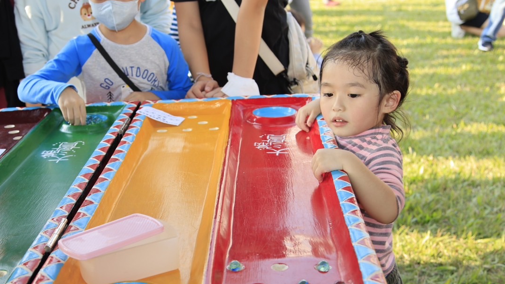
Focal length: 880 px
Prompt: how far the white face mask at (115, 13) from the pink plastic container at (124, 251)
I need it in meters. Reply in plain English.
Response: The segment joining the white face mask at (115, 13) and the pink plastic container at (124, 251) has a length of 1.080 meters.

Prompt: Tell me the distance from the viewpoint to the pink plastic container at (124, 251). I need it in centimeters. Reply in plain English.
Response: The pink plastic container at (124, 251) lies at roughly 139.0 centimeters from the camera.

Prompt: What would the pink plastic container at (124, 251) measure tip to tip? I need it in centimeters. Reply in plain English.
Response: From one end to the other, the pink plastic container at (124, 251) is roughly 17.9 centimeters.

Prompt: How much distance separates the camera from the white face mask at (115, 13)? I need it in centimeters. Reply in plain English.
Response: The white face mask at (115, 13) appears at a camera distance of 230.9 centimeters.

